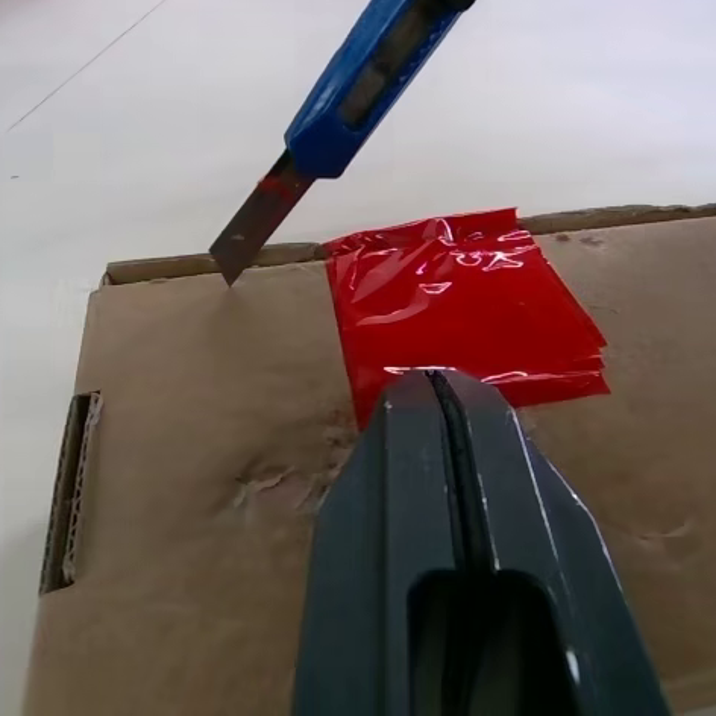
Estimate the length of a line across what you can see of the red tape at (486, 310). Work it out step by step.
Actual span: about 5.1 cm
Edge pixels: (338, 332), (574, 298)
Span in the image = sqrt((574 - 338)^2 + (332 - 298)^2) = 238 px
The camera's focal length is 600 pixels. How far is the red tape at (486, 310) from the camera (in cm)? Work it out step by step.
Depth = focal length * actual span / span in the image = 600 * 5.1 / 238 = 12.9 cm
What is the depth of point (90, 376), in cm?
11.4
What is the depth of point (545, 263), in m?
0.136
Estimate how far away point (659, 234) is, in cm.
14.6
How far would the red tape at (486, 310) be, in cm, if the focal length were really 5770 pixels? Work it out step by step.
Depth = focal length * actual span / span in the image = 5770 * 5.1 / 238 = 123.6 cm
